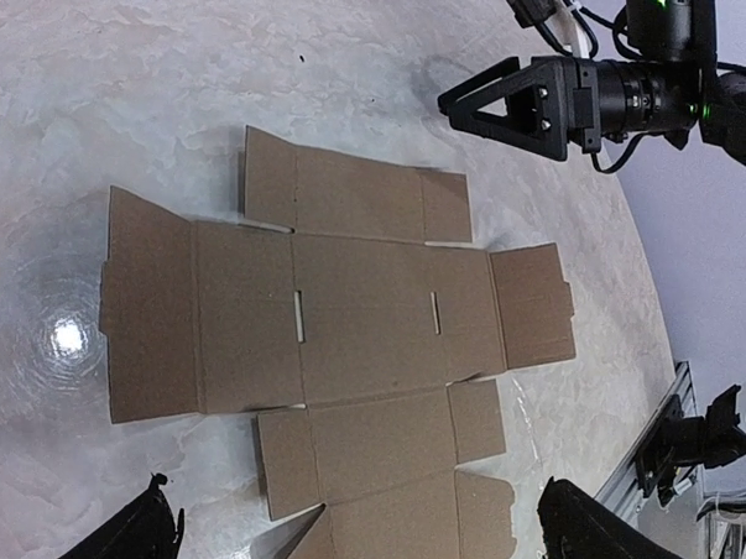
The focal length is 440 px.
**Question:** Estimate how much forward motion is left before the fingertips come level with the cardboard at 340,324. In mm, please. Reply in plain English.
**Answer:** The cardboard at 340,324 is 168 mm ahead.

